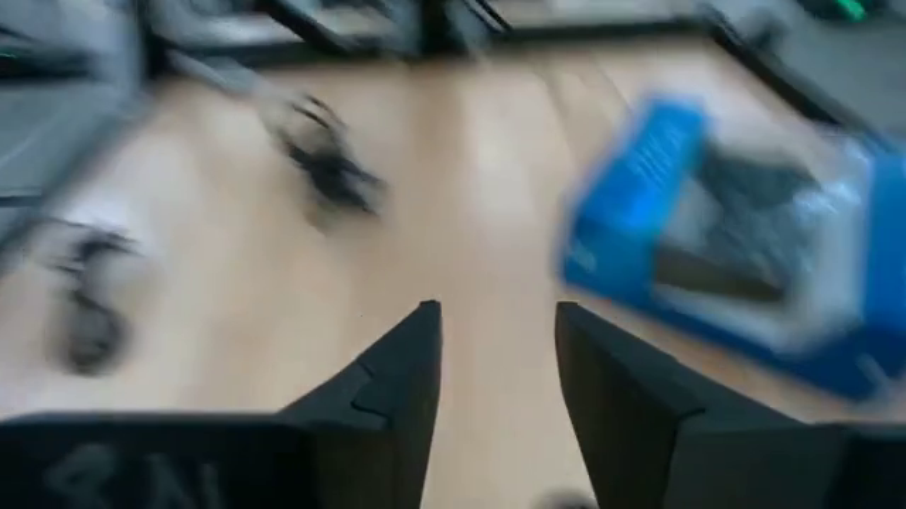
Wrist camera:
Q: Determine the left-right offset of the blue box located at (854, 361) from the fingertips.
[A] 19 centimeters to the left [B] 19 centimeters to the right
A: [B]
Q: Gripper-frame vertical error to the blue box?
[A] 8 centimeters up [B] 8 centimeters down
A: [B]
